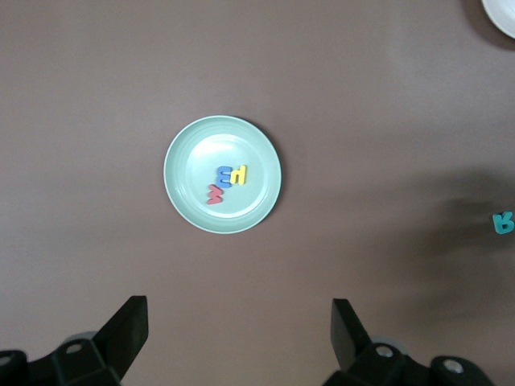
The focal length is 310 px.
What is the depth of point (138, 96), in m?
0.533
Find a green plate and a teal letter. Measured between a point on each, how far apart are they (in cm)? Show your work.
Green plate: at (222, 166), depth ≈ 53.6 cm
Teal letter: at (503, 224), depth ≈ 50.6 cm
Difference across the image ≈ 47.3 cm
Depth difference = 53.6 − 50.6 = 3.0 cm
Total distance = √(difference across the image² + depth difference²) = √(47.3² + 3.0²) = 47.4 cm
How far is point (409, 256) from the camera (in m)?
0.539
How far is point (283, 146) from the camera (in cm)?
52.3
